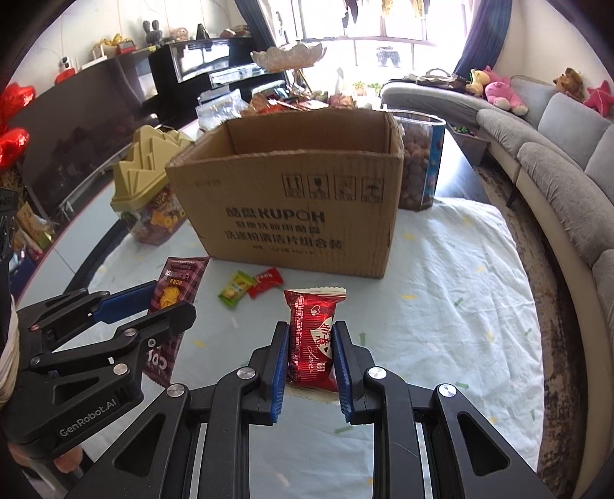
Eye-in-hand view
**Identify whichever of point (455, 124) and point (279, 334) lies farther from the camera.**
Point (455, 124)

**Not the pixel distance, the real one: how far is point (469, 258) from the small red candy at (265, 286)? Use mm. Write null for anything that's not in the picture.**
261 mm

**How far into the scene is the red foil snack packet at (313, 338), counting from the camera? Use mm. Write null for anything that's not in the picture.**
103 mm

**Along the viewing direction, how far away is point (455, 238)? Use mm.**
287 mm

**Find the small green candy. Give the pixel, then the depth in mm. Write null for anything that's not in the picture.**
(235, 293), 251 mm

